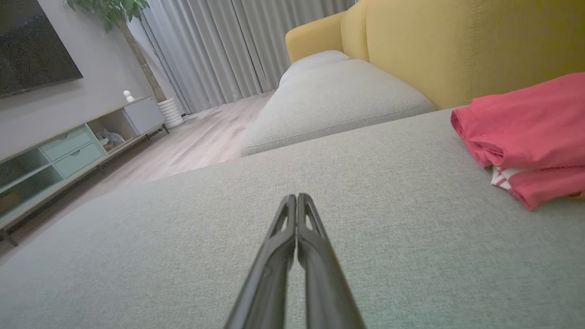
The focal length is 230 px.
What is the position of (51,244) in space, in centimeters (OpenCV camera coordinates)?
(-41.6, 13.8, 37.3)

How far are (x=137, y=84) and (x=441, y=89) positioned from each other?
3.554 metres

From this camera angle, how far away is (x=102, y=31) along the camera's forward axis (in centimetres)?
270.6

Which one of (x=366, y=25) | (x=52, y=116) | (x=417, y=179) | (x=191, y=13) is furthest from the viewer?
(x=191, y=13)

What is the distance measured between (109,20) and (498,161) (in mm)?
3812

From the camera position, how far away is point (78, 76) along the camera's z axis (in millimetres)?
2223

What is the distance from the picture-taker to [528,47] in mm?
440

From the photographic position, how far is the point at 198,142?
7.118ft

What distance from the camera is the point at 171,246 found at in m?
0.263

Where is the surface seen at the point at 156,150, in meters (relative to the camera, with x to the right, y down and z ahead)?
(-1.383, -0.136, 2.355)

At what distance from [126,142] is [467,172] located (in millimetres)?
2855

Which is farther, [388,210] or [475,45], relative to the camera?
[475,45]

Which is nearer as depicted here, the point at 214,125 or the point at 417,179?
the point at 417,179

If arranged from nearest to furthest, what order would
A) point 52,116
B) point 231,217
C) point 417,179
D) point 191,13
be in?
point 417,179, point 231,217, point 52,116, point 191,13

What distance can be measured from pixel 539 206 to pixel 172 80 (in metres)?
4.256

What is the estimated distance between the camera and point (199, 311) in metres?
0.182

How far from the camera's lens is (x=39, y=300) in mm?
251

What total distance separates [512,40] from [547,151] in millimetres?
414

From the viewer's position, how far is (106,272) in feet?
0.846

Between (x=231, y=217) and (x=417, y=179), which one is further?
(x=231, y=217)

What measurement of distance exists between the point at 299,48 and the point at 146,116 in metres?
1.856

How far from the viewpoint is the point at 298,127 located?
63.6cm

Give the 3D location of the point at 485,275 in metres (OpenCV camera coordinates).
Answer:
(0.132, 0.076, 0.147)
